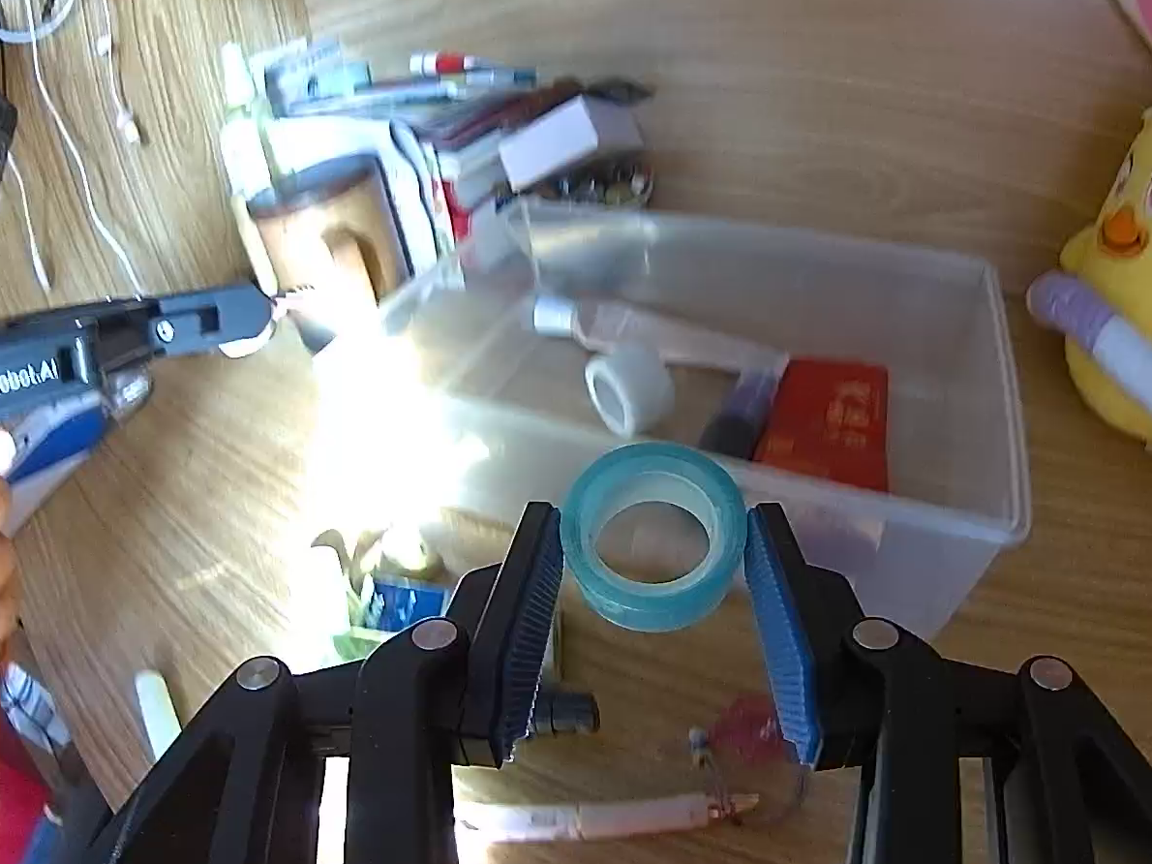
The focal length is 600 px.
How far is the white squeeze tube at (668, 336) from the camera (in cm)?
33.6
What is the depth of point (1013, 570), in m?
0.202
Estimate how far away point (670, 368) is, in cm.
30.9
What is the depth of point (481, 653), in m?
0.073
